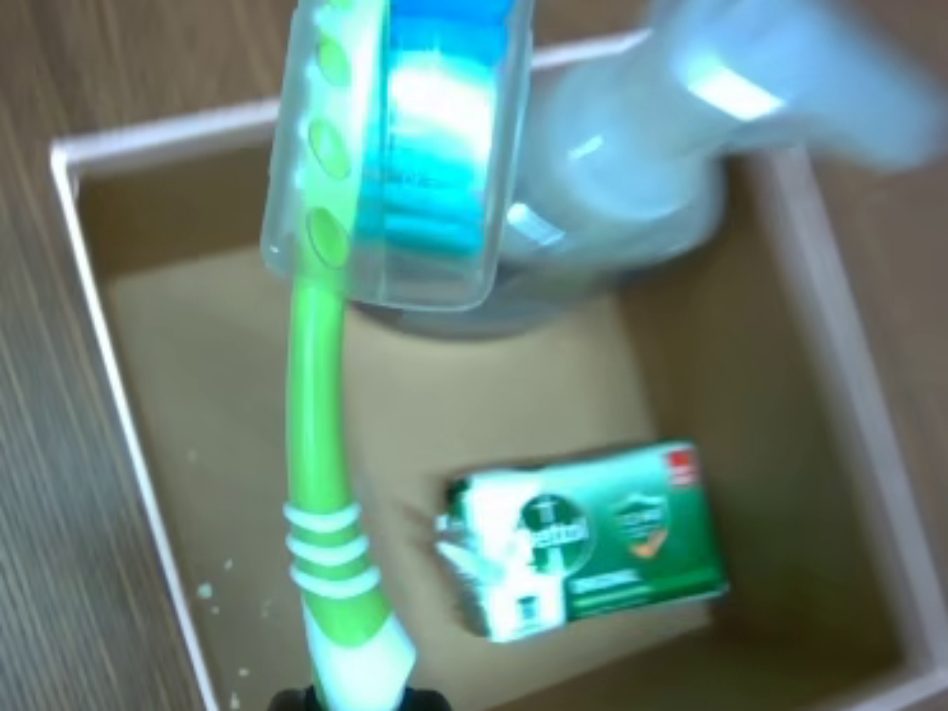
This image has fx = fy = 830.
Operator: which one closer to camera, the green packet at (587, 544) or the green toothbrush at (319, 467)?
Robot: green toothbrush
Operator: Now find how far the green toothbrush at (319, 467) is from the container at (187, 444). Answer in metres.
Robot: 0.201
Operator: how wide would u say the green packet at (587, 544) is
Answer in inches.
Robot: 2.1
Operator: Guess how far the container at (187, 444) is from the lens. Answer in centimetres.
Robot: 28.2
